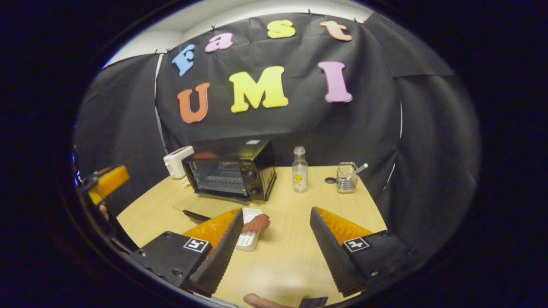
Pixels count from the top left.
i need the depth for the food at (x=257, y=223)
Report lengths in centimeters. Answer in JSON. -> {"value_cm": 28.4}
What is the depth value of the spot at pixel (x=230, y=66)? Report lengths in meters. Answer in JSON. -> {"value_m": 0.666}
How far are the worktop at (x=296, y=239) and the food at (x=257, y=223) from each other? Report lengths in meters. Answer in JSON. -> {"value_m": 0.128}
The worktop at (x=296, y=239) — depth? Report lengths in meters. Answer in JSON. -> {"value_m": 0.309}
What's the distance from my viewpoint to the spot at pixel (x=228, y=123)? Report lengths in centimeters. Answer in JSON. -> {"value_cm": 81.5}
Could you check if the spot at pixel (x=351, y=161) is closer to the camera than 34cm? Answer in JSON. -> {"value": false}
